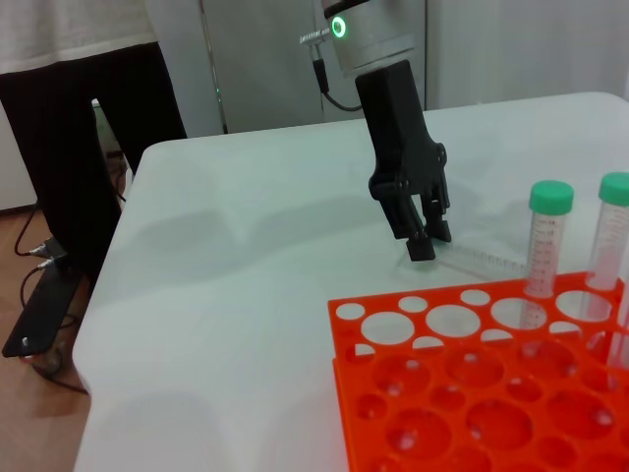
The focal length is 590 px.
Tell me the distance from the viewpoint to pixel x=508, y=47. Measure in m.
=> ~1.174 meters.
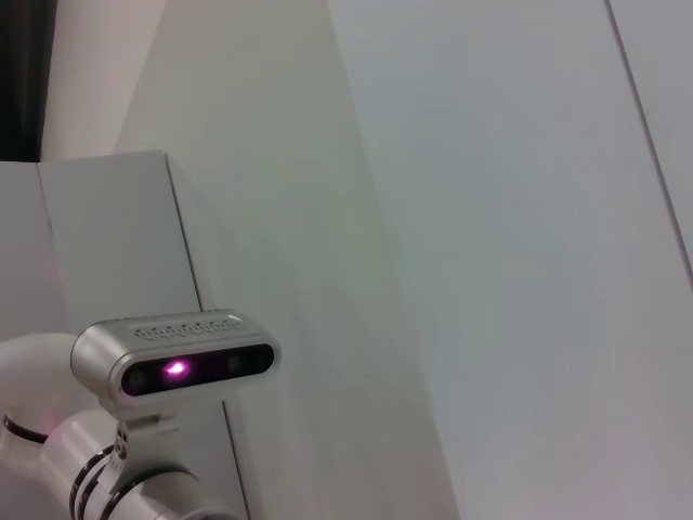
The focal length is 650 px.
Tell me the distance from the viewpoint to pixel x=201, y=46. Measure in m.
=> ~1.411 meters.
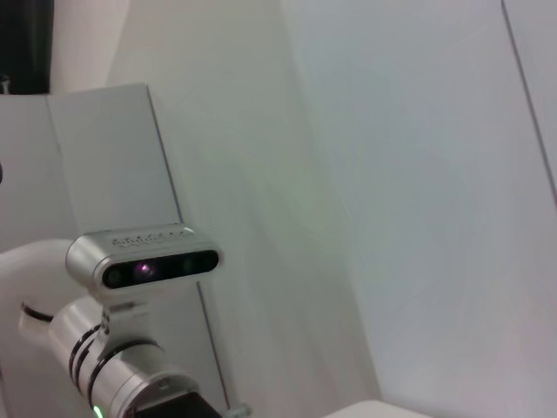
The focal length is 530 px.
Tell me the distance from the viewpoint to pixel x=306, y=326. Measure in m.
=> ~1.073 meters.
